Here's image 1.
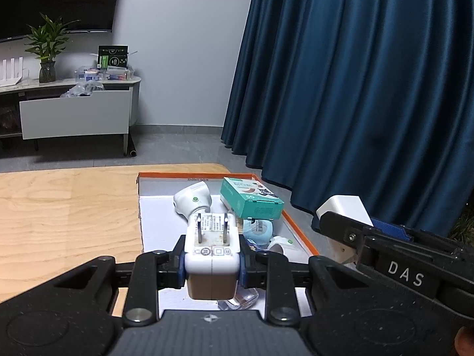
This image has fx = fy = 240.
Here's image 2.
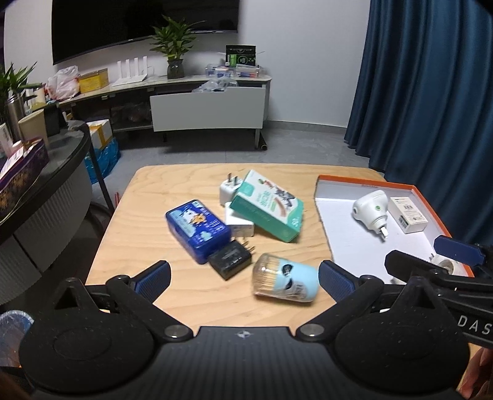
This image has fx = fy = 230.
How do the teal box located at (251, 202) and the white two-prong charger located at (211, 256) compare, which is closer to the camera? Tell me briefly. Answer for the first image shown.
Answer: The white two-prong charger is nearer the lens.
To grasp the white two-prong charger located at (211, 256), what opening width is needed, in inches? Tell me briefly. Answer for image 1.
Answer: 1.0 in, roughly.
